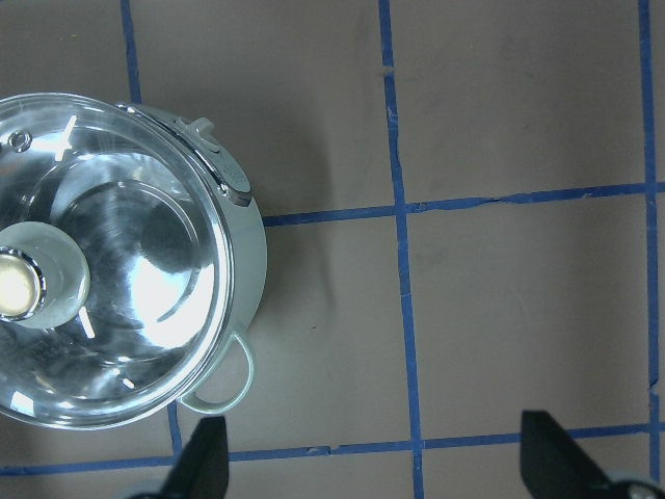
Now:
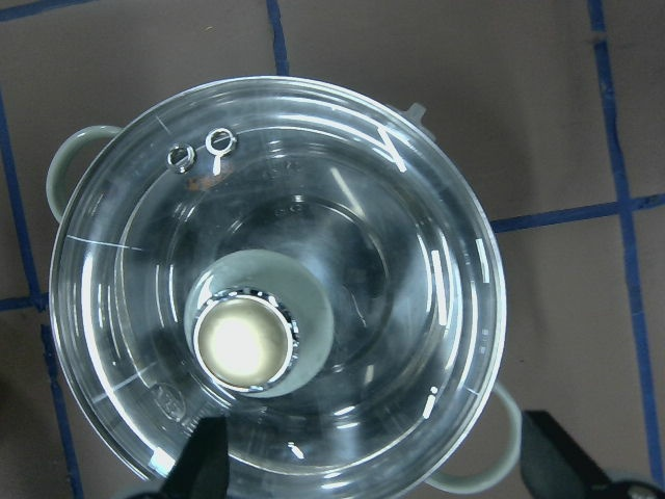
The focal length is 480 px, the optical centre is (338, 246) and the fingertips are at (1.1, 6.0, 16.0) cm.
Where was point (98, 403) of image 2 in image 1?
out of view
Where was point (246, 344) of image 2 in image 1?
[13, 288]
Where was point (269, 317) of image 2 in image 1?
[28, 271]
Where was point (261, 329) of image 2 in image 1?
[23, 278]
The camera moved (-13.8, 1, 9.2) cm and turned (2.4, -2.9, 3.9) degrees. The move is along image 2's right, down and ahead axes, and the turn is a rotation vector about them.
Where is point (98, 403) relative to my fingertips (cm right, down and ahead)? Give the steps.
Same point in image 1: out of view, so can't triangulate
Estimated depth ~ 26.8 cm
Right of the camera = (x - centre x) * depth / focal length = (98 - 338) * 26.8 / 480 = -13.4 cm
Down from the camera = (y - centre y) * depth / focal length = (403 - 246) * 26.8 / 480 = 8.8 cm
Offset = (right, down, depth) - fingertips = (-13.4, 8.8, 26.8) - (1.1, 6.0, 16.0) = (-14.5, 2.8, 10.8) cm
Between the fingers? no
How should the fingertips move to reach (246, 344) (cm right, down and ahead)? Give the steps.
Same point in image 1: (13, 288)
Lens distortion: small
Corrected for the turn = (13, 288) rotated by (-2.4, 2.9, -3.9) degrees = (50, 327)
Parallax in x = 50 - 246 = -196 px
Pixels from centre = 50 - 338 = -288 px
Depth = (focal length * move right - pixels from centre * move ahead) / parallax = (480 * (-13.8) - (-288) * 9.2) / (-196) = (-6624 - (-2649.6)) / (-196) = -3974.4 / (-196) = 20.3 cm
Right of the camera = (x - centre x) * depth / focal length = (246 - 338) * 20.3 / 480 = -3.9 cm
Down from the camera = (y - centre y) * depth / focal length = (344 - 246) * 20.3 / 480 = 4.1 cm
Offset = (right, down, depth) - fingertips = (-3.9, 4.1, 20.3) - (1.1, 6.0, 16.0) = (-5.0, -1.9, 4.3) cm
Between the fingers? no
